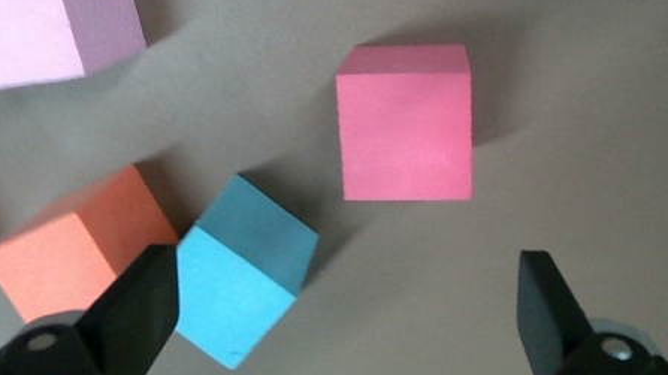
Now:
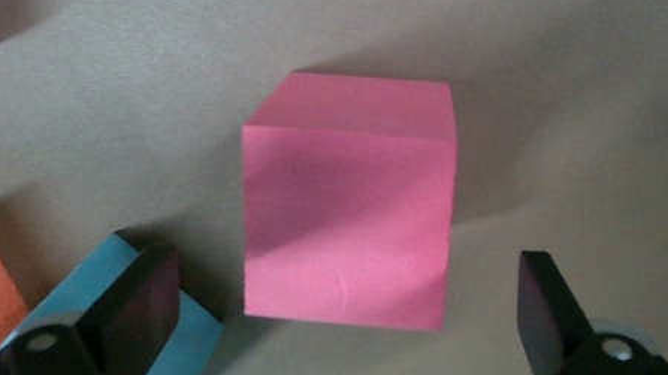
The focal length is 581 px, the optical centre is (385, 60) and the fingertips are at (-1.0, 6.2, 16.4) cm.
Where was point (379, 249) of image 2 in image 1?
[427, 148]
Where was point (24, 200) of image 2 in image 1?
[171, 156]
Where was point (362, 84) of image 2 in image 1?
[405, 49]
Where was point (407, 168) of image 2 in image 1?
[441, 94]
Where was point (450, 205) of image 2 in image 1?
[470, 117]
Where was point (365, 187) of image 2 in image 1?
[415, 109]
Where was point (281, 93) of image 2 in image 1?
[353, 58]
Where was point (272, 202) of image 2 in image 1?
[358, 123]
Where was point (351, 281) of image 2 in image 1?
[411, 171]
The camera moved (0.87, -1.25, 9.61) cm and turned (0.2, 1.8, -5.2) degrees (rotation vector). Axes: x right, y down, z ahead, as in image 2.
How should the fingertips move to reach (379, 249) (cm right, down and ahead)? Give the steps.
Match in image 1: (427, 148)
Lens distortion: small
Corrected for the turn = (427, 148) rotated by (-0.2, -1.8, 5.2) degrees = (401, 153)
Disparity in y = 153 − 249 = -96 px
Pixels from centre = 153 − 60 = 93 px
Depth = (focal length × move down − pixels from centre × move ahead) ÷ disparity = (581 × (-1.25) − 93 × 9.61) ÷ (-96) = (-726.25 − 893.73) ÷ (-96) = -1619.98 ÷ (-96) = 16.9 cm
Right of the camera = (x − centre x) × depth ÷ focal length = (379 − 385) × 16.9 ÷ 581 = -0.2 cm
Down from the camera = (y − centre y) × depth ÷ focal length = (249 − 60) × 16.9 ÷ 581 = 5.5 cm
Offset = (right, down, depth) − fingertips = (-0.2, 5.5, 16.9) − (-1.0, 6.2, 16.4) = (0.8, -0.7, 0.5) cm
Would closing now pinch that exact spot? maybe
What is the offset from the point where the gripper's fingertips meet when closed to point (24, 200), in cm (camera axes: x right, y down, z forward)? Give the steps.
Match in image 1: (171, 156)
Lens distortion: small
Corrected for the turn = (171, 156) rotated by (-0.2, -1.8, 5.2) degrees = (142, 138)
Disparity in x = 142 − 24 = 118 px
Pixels from centre = 142 − 385 = -243 px
Depth = (focal length × move right − pixels from centre × move ahead) ÷ disparity = (581 × 0.87 − (-243) × 9.61) ÷ 118 = (505.47 − (-2335.23)) ÷ 118 = 2840.7 ÷ 118 = 24.1 cm
Right of the camera ≈ -15.2 cm
Down from the camera ≈ 5.9 cm
Offset = (right, down, depth) − fingertips = (-15.2, 5.9, 24.1) − (-1.0, 6.2, 16.4) = (-14.2, -0.3, 7.7) cm
Would closing now pinch that exact spot? no
